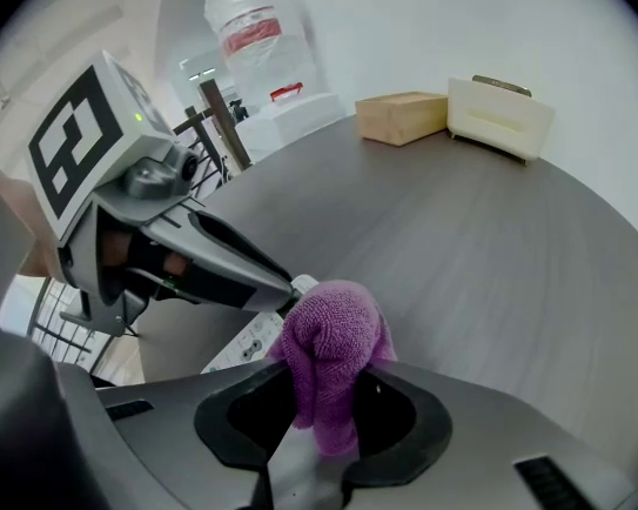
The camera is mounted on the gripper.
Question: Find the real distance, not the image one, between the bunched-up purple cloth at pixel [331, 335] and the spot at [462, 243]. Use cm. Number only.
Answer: 16.5

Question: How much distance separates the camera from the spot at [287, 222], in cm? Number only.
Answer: 23.5

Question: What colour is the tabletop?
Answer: Grey

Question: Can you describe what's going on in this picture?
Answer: A gripper in the foreground holds a bunched-up cloth over a grey tabletop, next to a pale remote-like object with buttons. A second hand-held gripper with a black-and-white marker block reaches in from the left. A wooden block and a cream-coloured toaster-like appliance sit at the back of the table.

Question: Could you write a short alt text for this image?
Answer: Two grippers work with a purple cloth and a white remote-like object on a grey table.

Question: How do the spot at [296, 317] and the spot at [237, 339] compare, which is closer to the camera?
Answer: spot at [296, 317]

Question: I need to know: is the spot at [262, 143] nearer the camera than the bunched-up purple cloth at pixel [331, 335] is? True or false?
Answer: false

